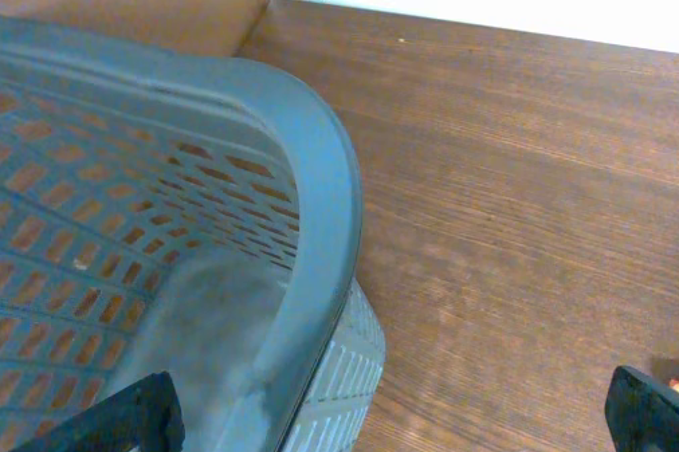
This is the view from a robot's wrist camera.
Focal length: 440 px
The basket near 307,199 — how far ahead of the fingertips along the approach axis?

Roughly 0.055 meters ahead of the tips.

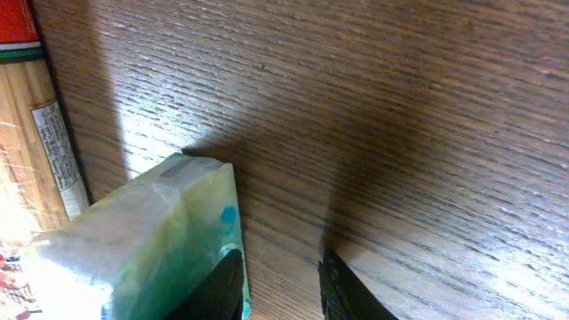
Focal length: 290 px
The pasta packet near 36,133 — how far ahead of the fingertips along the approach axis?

Roughly 0.024 meters ahead of the tips.

